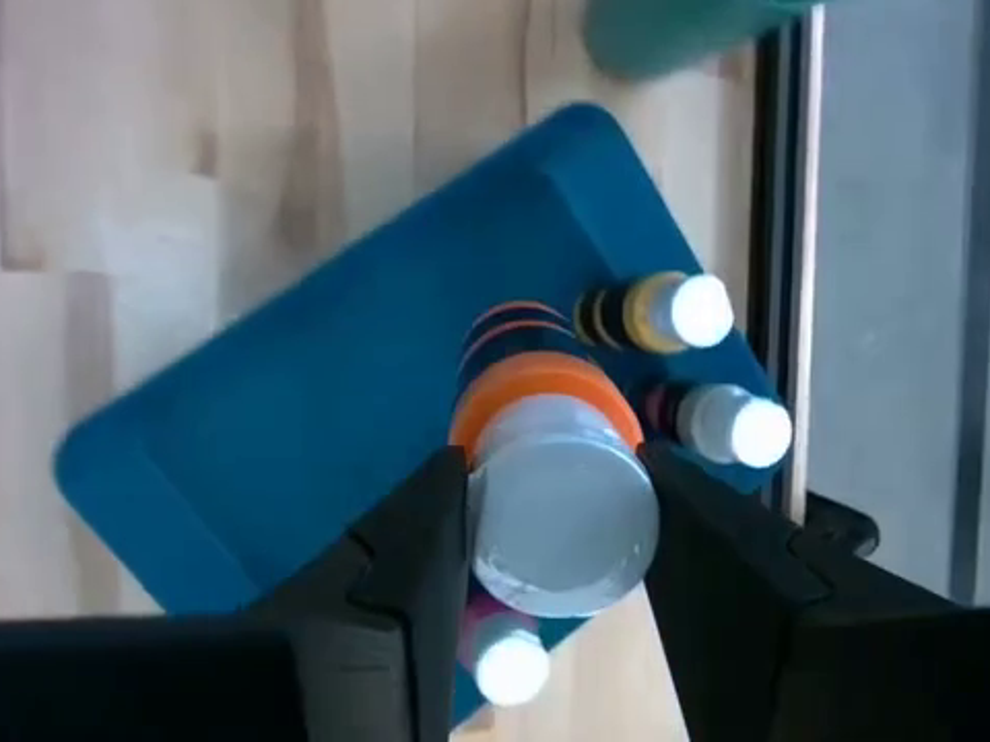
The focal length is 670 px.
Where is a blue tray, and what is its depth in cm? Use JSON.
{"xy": [223, 470], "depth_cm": 31.0}
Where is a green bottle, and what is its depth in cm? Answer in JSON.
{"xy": [650, 38], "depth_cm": 28.6}
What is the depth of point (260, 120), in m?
0.304
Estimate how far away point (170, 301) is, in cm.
30.0
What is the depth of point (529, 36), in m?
0.331
